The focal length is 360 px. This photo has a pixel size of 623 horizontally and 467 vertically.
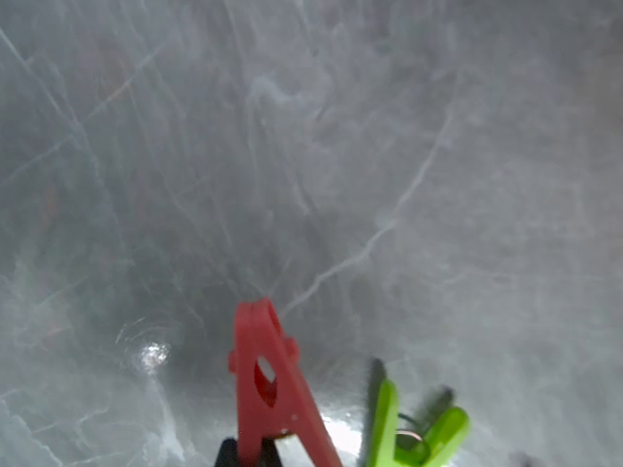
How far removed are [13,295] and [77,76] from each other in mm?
79

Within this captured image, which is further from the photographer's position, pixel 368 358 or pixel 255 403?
pixel 368 358

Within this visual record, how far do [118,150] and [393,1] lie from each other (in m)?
0.102

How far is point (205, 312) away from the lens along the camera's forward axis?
0.403 feet

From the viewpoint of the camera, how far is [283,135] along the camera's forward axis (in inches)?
4.86

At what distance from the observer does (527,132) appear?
0.130m

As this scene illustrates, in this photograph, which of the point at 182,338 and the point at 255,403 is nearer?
the point at 255,403

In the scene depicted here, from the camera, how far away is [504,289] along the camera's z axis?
13.1cm

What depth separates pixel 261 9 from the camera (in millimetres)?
122

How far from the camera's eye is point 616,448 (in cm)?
13.6

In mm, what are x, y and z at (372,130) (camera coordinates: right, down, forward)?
(19, -32, 126)

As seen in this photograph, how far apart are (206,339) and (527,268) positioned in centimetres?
11.1

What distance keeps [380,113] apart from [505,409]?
104 millimetres

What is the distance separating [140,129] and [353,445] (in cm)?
12.9

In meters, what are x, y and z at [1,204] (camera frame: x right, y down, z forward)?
(-0.114, -0.010, 0.116)

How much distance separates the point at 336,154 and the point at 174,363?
9.0 cm

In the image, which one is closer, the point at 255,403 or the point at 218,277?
the point at 255,403

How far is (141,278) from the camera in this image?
0.121 metres

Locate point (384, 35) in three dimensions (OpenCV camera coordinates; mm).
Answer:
(22, -60, 125)

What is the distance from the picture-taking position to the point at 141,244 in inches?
4.74

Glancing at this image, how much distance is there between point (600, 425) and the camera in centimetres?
13.5
